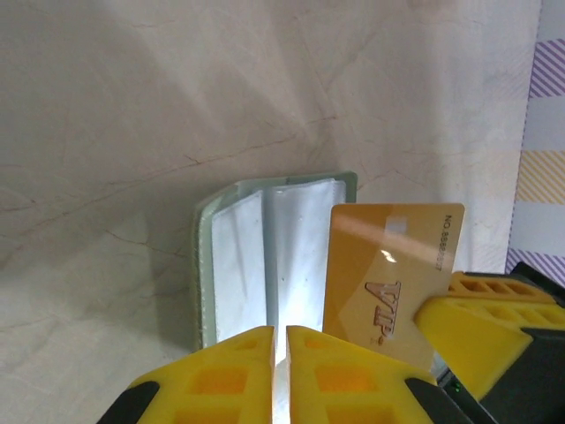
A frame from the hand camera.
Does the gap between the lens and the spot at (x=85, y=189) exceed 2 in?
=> Yes.
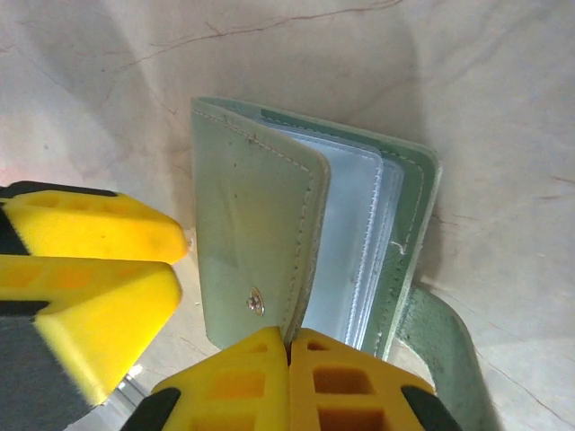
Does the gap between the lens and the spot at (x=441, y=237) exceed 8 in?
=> No.
